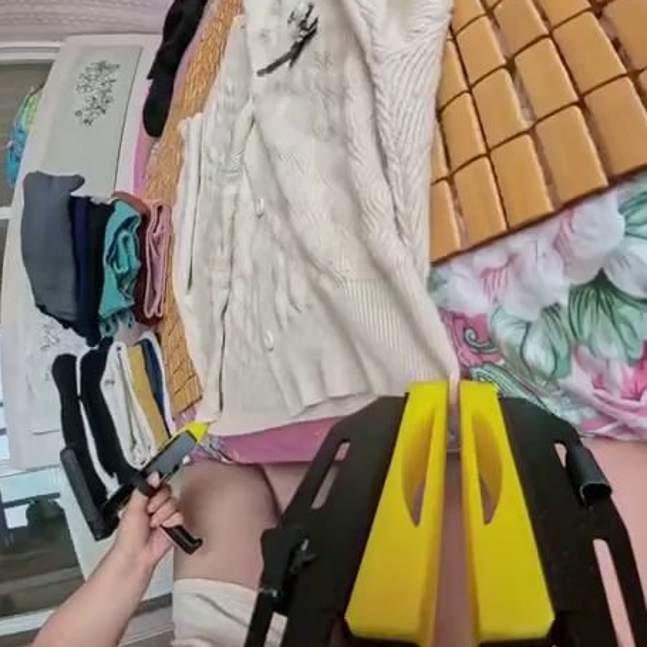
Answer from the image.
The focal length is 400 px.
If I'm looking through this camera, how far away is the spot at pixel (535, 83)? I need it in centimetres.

13.6cm

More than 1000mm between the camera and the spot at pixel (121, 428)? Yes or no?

No

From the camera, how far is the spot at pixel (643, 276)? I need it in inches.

4.1in

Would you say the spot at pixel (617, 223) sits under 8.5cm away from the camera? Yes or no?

No

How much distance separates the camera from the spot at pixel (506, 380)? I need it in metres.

0.164m

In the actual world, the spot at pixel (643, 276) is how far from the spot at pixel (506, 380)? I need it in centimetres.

7.8cm

